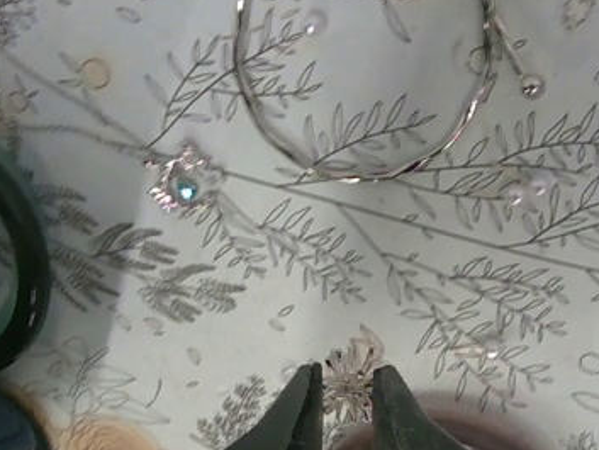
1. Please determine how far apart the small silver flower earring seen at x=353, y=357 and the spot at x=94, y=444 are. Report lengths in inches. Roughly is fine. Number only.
4
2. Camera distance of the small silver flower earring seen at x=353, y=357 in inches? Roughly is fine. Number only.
7
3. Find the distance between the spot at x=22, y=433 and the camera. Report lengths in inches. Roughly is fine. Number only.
7
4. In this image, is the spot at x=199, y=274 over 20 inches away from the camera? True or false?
false
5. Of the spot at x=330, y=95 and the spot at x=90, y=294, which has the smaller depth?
spot at x=330, y=95
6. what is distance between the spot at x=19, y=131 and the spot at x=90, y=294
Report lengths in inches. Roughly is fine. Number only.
2
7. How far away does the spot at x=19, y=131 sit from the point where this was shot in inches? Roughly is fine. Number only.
8
